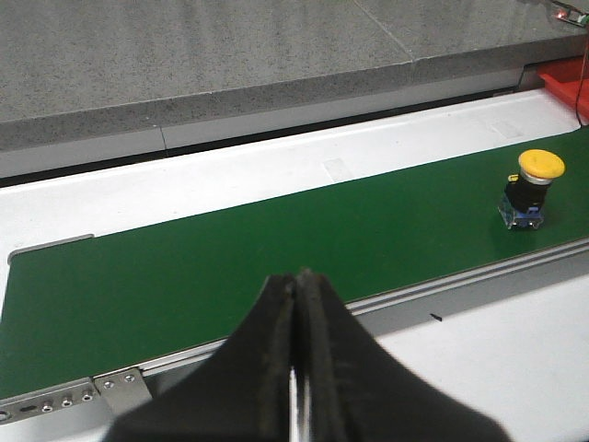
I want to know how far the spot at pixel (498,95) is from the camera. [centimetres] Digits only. 75.9
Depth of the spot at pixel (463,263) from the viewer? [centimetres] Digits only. 41.4
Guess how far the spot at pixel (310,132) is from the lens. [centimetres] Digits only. 69.0
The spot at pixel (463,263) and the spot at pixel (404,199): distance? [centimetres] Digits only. 9.6
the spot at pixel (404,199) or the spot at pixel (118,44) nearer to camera spot at pixel (404,199)
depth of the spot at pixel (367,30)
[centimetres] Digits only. 72.2
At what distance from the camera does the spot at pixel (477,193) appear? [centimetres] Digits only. 48.1
